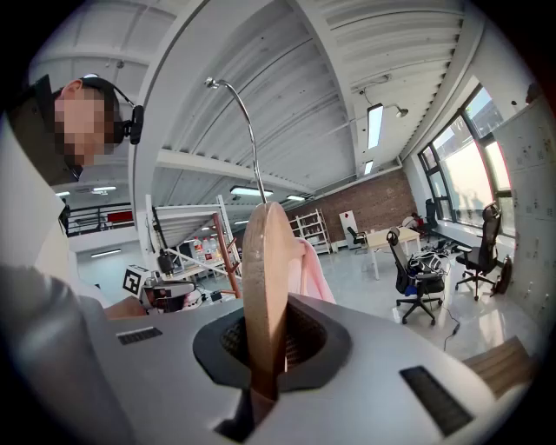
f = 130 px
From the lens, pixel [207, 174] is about 2.1m away.
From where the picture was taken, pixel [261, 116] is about 1.3m away.
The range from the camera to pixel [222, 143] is 1.5m.
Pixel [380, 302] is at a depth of 1.5m.
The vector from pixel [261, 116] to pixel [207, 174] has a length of 1.4m.
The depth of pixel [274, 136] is 1.7m.
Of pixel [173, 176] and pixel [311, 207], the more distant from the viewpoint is pixel [311, 207].
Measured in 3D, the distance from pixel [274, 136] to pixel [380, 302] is 3.0m.
